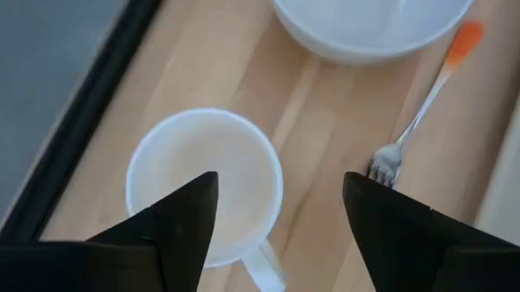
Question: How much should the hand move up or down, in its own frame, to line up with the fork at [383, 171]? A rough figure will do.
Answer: 54 millimetres down

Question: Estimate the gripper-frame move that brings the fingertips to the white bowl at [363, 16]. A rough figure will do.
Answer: 86 millimetres right; 67 millimetres up; 183 millimetres forward

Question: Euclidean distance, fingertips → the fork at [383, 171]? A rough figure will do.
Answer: Roughly 160 millimetres

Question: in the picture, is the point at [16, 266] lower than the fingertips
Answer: Yes

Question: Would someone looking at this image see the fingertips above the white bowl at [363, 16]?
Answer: No

